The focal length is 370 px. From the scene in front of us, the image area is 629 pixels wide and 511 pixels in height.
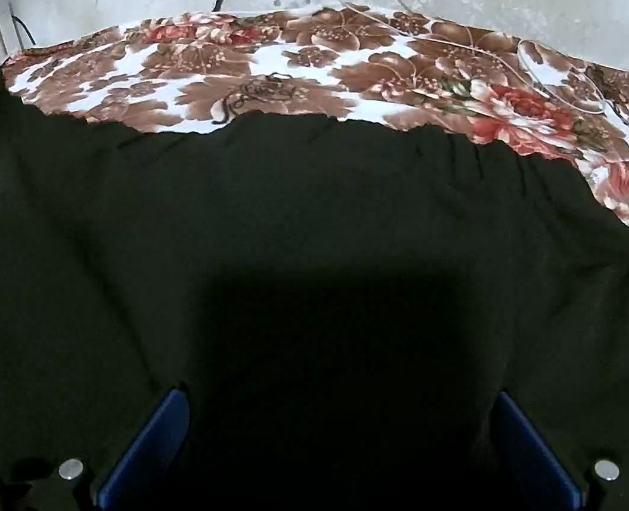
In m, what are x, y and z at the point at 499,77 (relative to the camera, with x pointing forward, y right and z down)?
(0.484, 0.289, -0.295)

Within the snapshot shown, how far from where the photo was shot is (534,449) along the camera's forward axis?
2.80 inches

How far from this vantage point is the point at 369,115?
361 millimetres

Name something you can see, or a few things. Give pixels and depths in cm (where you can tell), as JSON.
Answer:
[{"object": "floral bedspread", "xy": [401, 65], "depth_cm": 48.7}, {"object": "black garment", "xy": [341, 238]}]

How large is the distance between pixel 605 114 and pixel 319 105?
519mm

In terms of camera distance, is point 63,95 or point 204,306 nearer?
point 204,306

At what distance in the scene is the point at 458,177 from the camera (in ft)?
0.517

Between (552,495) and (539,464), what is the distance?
1.0cm

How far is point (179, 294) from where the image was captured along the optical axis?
133 millimetres

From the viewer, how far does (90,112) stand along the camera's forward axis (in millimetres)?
368

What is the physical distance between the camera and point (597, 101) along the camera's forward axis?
48.1 centimetres

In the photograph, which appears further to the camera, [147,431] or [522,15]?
[522,15]

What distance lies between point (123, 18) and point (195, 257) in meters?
0.929

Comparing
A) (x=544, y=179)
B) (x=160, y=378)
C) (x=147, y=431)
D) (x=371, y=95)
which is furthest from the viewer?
(x=371, y=95)

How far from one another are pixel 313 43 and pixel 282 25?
123 millimetres

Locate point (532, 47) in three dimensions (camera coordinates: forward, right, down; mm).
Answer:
(516, 395, -407)

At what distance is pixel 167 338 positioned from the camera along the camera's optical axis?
0.410ft

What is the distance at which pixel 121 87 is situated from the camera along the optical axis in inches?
17.14
